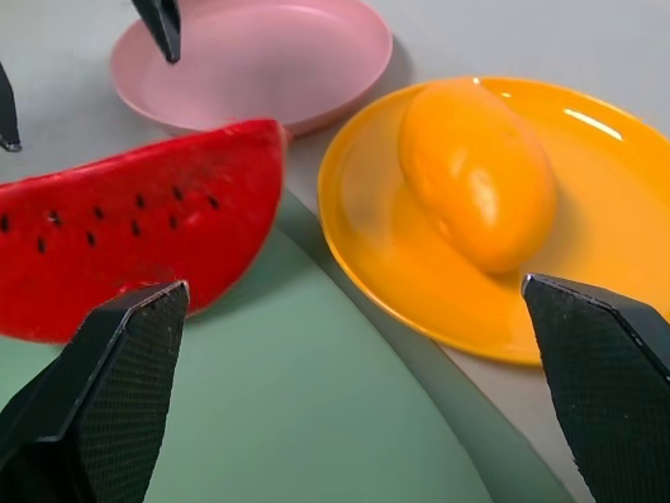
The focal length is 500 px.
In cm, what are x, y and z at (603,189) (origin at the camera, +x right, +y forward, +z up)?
(14.1, 27.0, 3.3)

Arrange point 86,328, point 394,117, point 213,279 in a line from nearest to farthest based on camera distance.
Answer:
1. point 86,328
2. point 213,279
3. point 394,117

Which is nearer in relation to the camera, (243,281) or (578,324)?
(578,324)

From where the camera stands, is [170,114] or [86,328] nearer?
[86,328]

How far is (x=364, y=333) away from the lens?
222mm

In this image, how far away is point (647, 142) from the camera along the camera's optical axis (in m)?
0.278

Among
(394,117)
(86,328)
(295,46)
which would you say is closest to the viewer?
(86,328)

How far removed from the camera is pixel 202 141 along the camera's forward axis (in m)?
0.193

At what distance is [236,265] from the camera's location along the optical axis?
8.79 inches

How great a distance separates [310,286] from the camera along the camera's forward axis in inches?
9.38

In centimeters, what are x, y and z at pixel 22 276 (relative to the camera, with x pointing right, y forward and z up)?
(-12.4, 19.1, -1.0)

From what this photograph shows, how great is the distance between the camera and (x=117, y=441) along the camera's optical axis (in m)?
0.066

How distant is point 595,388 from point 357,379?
0.139 metres

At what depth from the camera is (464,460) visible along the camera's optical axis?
18.9 cm

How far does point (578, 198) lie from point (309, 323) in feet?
0.512

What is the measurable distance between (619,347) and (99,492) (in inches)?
2.91

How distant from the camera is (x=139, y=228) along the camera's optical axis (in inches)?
7.89

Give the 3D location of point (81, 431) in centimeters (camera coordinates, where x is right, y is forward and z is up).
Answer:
(-3.0, 5.7, -2.1)

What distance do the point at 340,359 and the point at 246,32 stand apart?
29.2 cm

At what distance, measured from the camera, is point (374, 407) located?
0.203m

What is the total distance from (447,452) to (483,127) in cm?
14.1

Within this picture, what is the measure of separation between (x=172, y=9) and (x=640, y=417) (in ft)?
0.659
